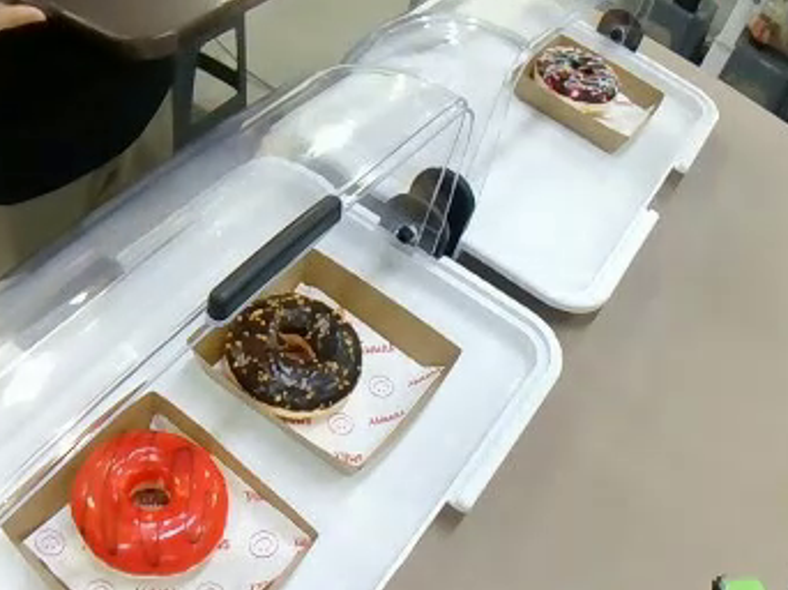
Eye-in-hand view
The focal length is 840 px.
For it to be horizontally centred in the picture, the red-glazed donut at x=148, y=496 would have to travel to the right.
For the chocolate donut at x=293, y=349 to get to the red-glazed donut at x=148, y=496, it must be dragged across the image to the left.
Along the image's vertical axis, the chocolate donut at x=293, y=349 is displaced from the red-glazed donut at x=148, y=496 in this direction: up.
